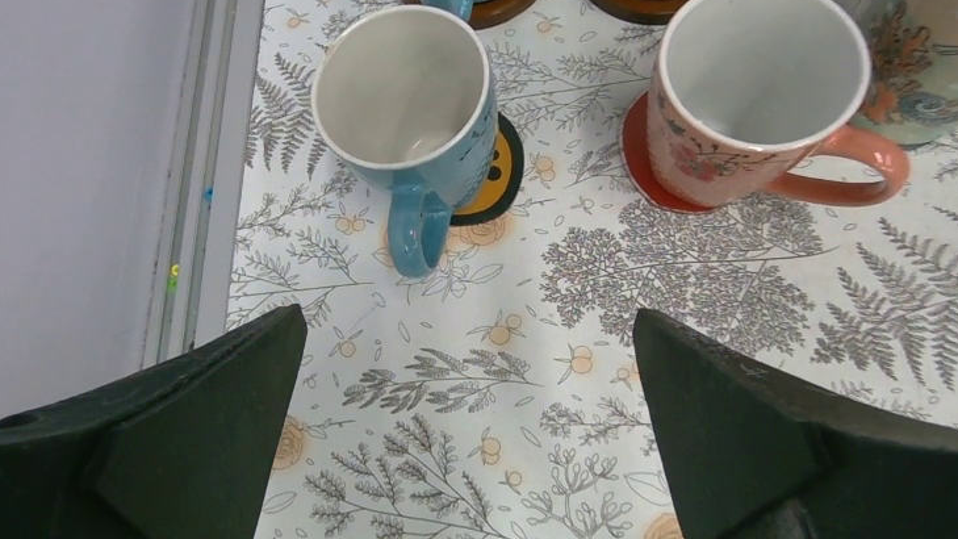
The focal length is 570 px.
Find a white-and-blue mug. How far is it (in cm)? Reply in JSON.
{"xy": [404, 93], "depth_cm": 31.3}
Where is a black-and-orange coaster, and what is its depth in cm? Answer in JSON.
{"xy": [493, 201], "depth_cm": 34.0}
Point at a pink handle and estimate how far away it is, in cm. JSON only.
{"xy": [856, 145], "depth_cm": 23.6}
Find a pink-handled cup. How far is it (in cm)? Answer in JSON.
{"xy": [764, 61], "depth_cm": 27.1}
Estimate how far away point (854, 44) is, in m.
0.225
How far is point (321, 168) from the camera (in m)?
0.364
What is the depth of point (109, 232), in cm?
37.7
